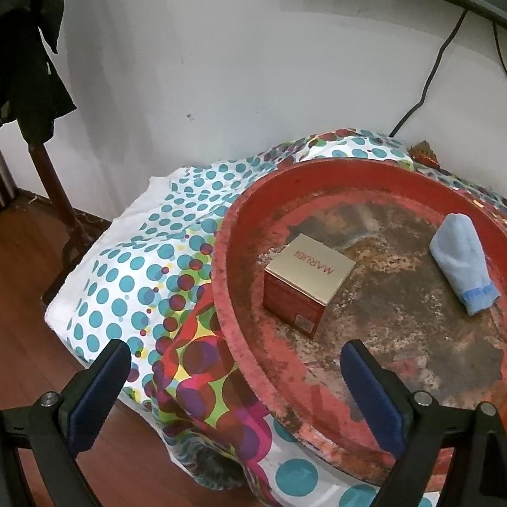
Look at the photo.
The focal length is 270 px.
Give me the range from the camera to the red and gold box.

15.3 centimetres

